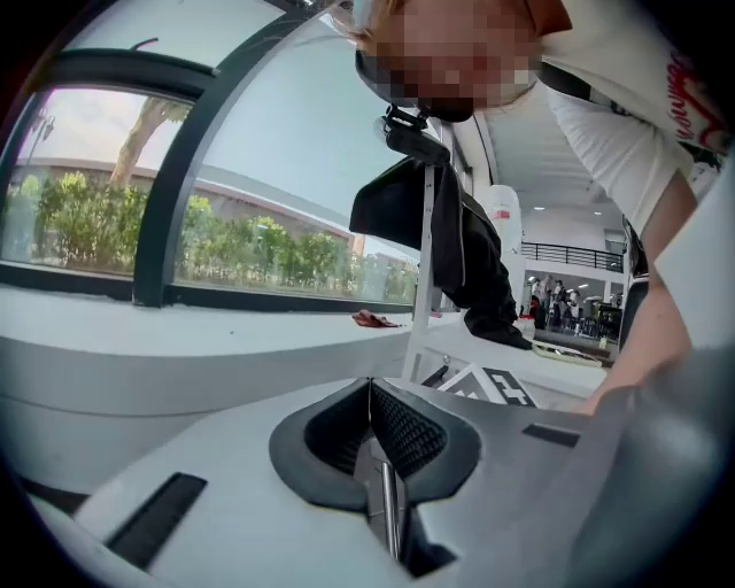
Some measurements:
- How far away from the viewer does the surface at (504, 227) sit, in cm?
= 90.6
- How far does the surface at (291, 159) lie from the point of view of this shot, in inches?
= 20.8
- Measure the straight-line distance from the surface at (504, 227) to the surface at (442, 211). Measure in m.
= 0.991
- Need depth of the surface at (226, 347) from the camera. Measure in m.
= 0.218
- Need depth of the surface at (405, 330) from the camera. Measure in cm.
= 59.1
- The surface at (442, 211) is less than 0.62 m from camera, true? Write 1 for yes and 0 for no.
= 1
